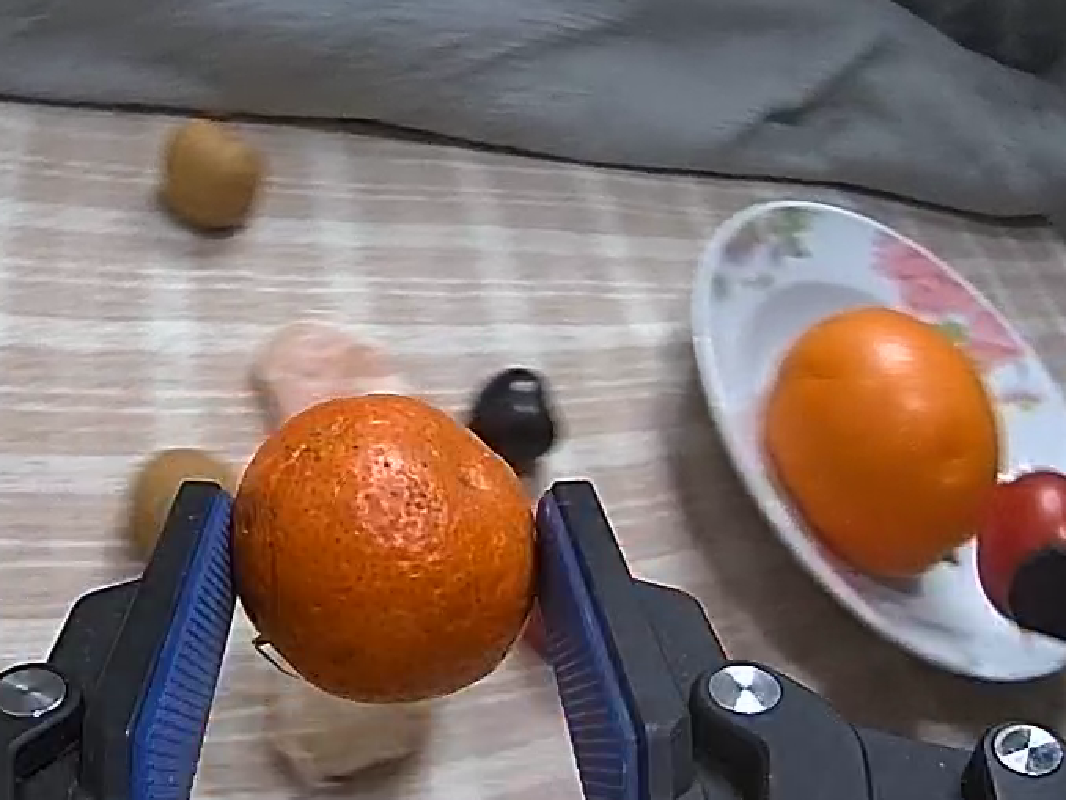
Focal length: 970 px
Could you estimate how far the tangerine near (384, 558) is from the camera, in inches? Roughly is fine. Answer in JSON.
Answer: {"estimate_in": 4}
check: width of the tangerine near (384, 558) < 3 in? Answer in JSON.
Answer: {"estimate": true}
